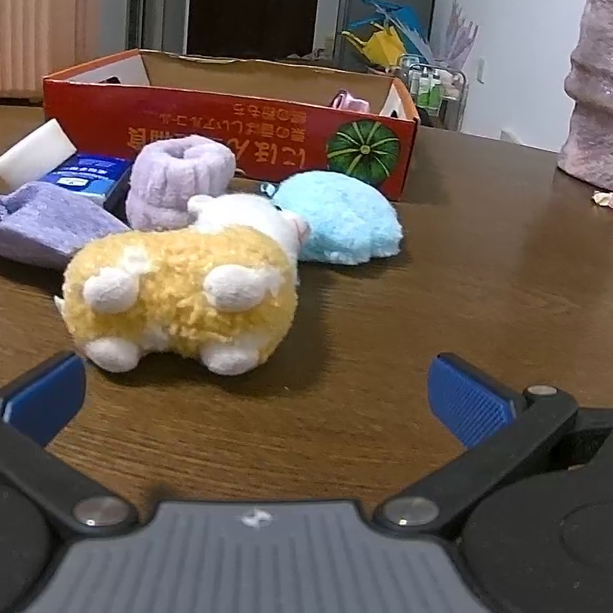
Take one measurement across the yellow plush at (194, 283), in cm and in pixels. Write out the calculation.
Actual span ≈ 9.9 cm
Endpoints: (63, 280), (298, 286)
Span in pixels = √((298 - 63)² + (286 - 280)²) = 235 px
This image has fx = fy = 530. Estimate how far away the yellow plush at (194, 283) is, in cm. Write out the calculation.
Distance = focal length · actual span / span in pixels = 530 · 9.9 / 235 = 22.3 cm
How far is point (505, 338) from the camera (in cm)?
26.6
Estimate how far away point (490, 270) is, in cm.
33.6
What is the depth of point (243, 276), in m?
0.201
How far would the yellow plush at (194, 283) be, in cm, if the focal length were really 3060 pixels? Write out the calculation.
Distance = focal length · actual span / span in pixels = 3060 · 9.9 / 235 = 128.9 cm
